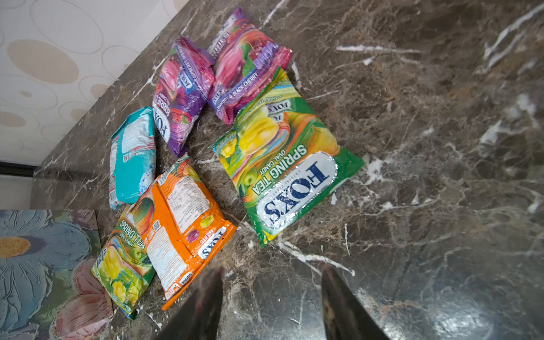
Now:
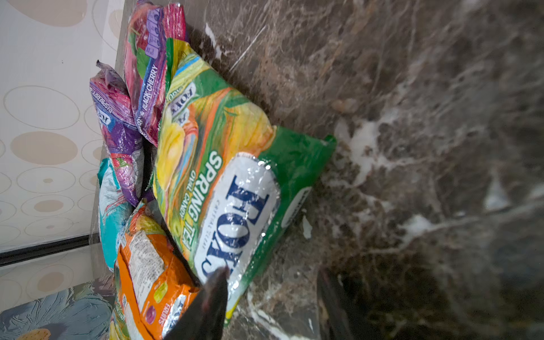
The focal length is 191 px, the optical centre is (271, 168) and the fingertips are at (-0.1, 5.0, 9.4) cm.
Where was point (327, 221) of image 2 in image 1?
[346, 198]
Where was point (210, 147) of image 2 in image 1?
[299, 142]
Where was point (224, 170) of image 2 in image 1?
[307, 157]
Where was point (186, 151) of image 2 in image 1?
[278, 138]
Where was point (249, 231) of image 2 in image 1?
[309, 191]
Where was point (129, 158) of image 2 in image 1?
[190, 118]
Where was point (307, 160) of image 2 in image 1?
[352, 166]
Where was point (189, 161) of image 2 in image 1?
[281, 144]
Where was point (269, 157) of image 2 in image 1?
[336, 158]
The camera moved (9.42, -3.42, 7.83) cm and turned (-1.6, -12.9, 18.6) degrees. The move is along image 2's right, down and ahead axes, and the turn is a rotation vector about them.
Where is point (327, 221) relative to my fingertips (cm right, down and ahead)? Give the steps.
Same point in image 1: (346, 198)
Lens distortion: small
With the camera's turn undone = (346, 198) rotated by (1.6, 12.9, -18.6) degrees = (406, 160)
Shift in x = 406 − 327 = 79 px
Pixels from centre = 406 − 271 = 135 px
Depth = (focal length × move right − pixels from centre × move ahead) ÷ shift = (191 × 9.42 − 135 × 7.83) ÷ 79 = (1799.22 − 1057.05) ÷ 79 = 742.17 ÷ 79 = 9.4 cm
Right of the camera = (x − centre x) × depth ÷ focal length = (327 − 271) × 9.4 ÷ 191 = 2.8 cm
Down from the camera = (y − centre y) × depth ÷ focal length = (221 − 168) × 9.4 ÷ 191 = 2.6 cm
From the fingertips = (right, down, depth) − fingertips = (2.8, 2.6, 9.4) − (-0.1, 5.0, 9.4) = (2.9, -2.4, 0.0) cm
Is that point where the fingertips would close? no
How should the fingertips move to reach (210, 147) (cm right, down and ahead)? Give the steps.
Same point in image 1: (299, 142)
Lens distortion: small
With the camera's turn undone = (299, 142) rotated by (1.6, 12.9, -18.6) degrees = (333, 120)
Shift in x = 333 − 210 = 123 px
Pixels from centre = 333 − 271 = 62 px
Depth = (focal length × move right − pixels from centre × move ahead) ÷ shift = (191 × 9.42 − 62 × 7.83) ÷ 123 = (1799.22 − 485.46) ÷ 123 = 1313.76 ÷ 123 = 10.7 cm
Right of the camera = (x − centre x) × depth ÷ focal length = (210 − 271) × 10.7 ÷ 191 = -3.4 cm
Down from the camera = (y − centre y) × depth ÷ focal length = (147 − 168) × 10.7 ÷ 191 = -1.2 cm
From the fingertips = (right, down, depth) − fingertips = (-3.4, -1.2, 10.7) − (-0.1, 5.0, 9.4) = (-3.3, -6.2, 1.3) cm
Is that point where the fingertips would close? no
